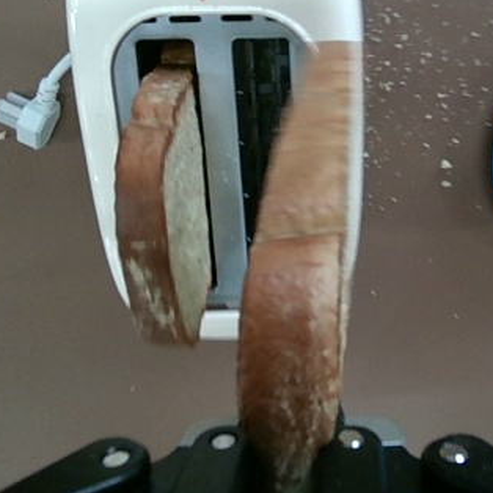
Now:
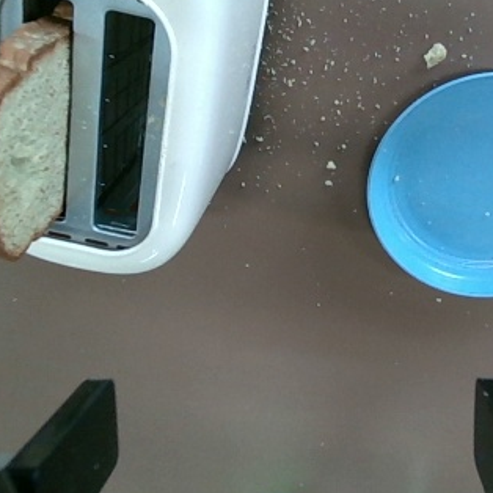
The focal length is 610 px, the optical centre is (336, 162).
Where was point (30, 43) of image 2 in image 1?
[165, 94]
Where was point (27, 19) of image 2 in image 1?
[143, 72]
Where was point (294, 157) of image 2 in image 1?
[404, 165]
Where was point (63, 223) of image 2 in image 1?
[216, 292]
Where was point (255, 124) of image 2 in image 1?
hidden
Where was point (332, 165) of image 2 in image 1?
[446, 164]
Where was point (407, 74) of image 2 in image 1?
out of view
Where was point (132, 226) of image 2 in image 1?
hidden
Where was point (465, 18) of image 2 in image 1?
out of view
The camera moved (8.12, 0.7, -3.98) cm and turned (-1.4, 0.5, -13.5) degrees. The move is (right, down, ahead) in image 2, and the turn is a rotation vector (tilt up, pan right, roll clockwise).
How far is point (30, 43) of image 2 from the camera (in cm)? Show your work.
Same point in image 1: (165, 94)
Lens distortion: small
Without the rotation = (165, 94) rotated by (1.4, -0.5, 13.5) degrees = (181, 40)
Parallax in x = 181 - 30 = 151 px
Pixels from centre = 181 - 336 = -155 px
Depth = (focal length * move right - pixels from centre * move ahead) / parallax = (610 * 8.12 - (-155) * (-3.98)) / 151 = (4953.2 - 616.9) / 151 = 4336.3 / 151 = 28.7 cm
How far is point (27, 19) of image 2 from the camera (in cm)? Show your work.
Same point in image 1: (143, 72)
Lens distortion: small
Without the rotation = (143, 72) rotated by (1.4, -0.5, 13.5) degrees = (165, 13)
Parallax in x = 165 - 27 = 138 px
Pixels from centre = 165 - 336 = -171 px
Depth = (focal length * move right - pixels from centre * move ahead) / parallax = (610 * 8.12 - (-171) * (-3.98)) / 138 = (4953.2 - 680.58) / 138 = 4272.62 / 138 = 31.0 cm
